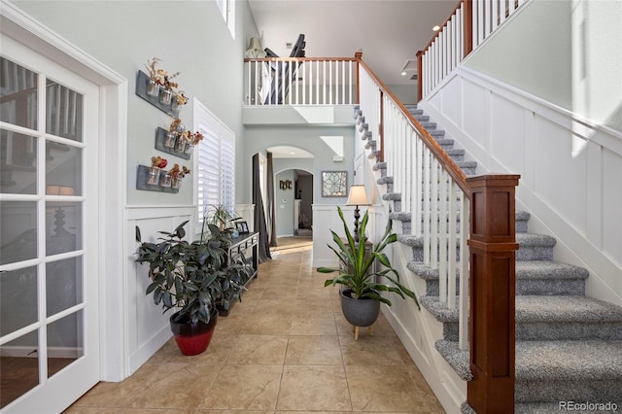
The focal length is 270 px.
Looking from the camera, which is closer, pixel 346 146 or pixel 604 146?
pixel 604 146

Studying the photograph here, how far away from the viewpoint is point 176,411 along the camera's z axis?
1470mm

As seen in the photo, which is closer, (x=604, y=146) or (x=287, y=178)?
(x=604, y=146)

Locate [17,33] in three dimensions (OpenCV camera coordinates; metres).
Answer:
(-1.29, -0.76, 1.16)

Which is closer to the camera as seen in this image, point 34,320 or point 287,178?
point 34,320

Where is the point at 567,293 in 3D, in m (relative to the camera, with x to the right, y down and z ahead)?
(1.73, 0.58, 1.80)

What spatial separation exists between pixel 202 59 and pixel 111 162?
183 cm

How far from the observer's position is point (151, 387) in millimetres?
1658

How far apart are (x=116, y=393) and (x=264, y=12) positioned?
250 inches

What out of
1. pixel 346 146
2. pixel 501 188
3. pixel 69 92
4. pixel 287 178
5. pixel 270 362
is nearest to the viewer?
pixel 501 188

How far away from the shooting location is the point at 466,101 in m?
3.07

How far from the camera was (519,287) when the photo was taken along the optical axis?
1.82 metres

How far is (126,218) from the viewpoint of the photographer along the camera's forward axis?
1734mm

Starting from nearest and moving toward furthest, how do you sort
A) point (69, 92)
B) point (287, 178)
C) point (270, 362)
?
point (69, 92)
point (270, 362)
point (287, 178)

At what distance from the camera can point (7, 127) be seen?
1.19m

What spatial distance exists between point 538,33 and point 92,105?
3383mm

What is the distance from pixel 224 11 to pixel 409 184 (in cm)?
373

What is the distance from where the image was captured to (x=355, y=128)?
491 cm

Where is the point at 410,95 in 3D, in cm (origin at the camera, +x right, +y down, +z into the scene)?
(311, -348, 832)

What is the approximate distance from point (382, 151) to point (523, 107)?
125 cm

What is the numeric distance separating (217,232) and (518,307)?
7.02 ft

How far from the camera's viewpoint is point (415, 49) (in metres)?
6.64

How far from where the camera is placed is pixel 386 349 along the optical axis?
2.11 m
